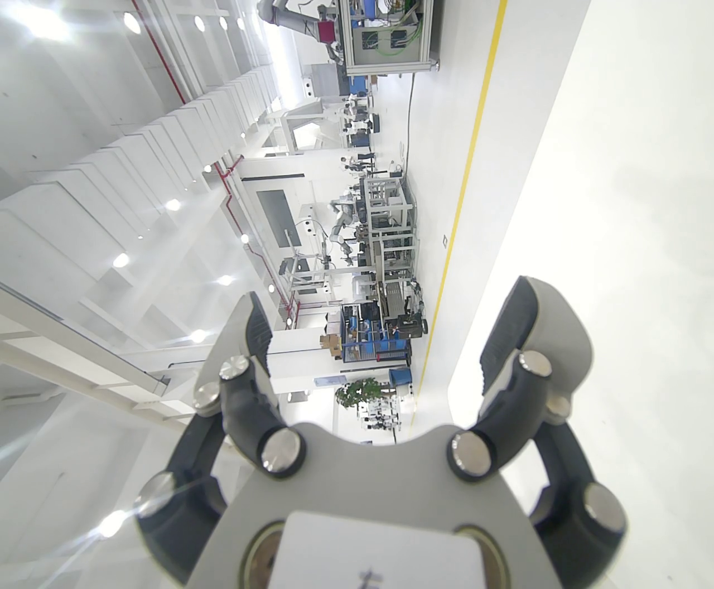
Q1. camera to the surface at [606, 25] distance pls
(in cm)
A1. approx. 24.5cm

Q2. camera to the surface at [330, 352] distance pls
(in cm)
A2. approx. 582.9cm

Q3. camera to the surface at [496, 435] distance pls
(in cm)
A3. approx. 6.3cm

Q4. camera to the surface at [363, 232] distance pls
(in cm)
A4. approx. 427.3cm

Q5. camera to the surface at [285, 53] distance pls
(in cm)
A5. approx. 584.9cm

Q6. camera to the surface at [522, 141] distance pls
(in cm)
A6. approx. 139.4cm

